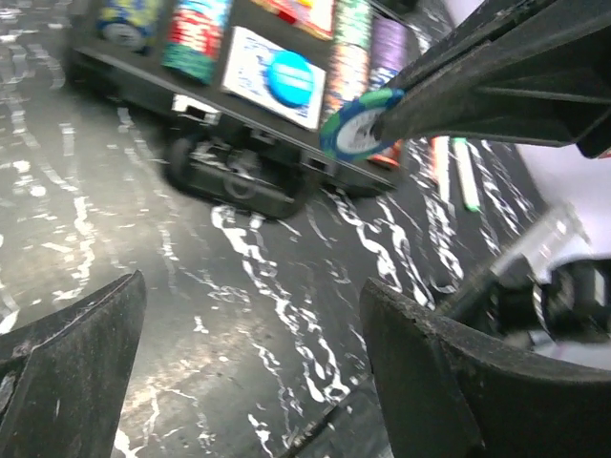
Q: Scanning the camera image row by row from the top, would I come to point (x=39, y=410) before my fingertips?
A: No.
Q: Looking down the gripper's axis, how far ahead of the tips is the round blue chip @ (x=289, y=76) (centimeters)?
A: 24.4 cm.
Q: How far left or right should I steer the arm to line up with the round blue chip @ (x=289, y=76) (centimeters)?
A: Right by 3.1 cm.
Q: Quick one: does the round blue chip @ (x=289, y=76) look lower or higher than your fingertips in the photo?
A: Higher.
